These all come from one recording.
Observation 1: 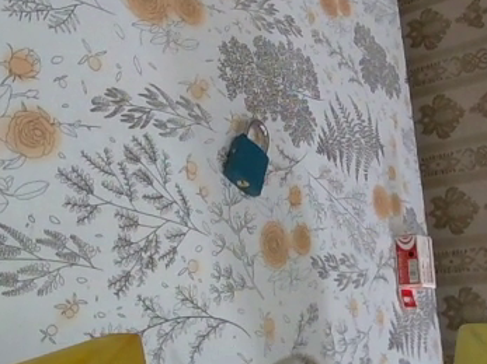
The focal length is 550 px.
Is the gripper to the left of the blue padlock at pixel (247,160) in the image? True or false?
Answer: false
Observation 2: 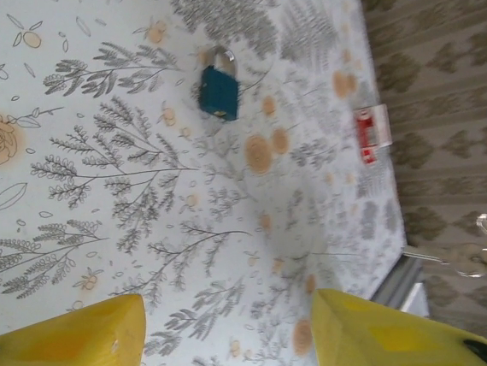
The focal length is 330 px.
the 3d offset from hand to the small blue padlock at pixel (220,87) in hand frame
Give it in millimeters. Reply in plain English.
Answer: 5 millimeters to the left, 24 millimeters up and 218 millimeters forward, gripper frame.
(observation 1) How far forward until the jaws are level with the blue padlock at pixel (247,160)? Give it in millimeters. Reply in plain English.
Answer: 313 millimeters.
